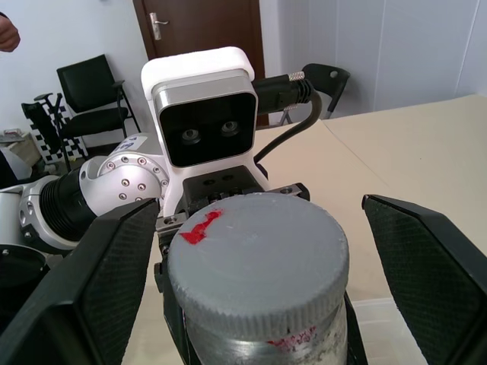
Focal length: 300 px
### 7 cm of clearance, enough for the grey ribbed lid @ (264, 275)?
Yes

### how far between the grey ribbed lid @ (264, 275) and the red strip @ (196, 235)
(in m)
About 0.023 m

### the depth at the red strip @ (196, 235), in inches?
About 3.2 in

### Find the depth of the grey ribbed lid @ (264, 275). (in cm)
About 6.7 cm

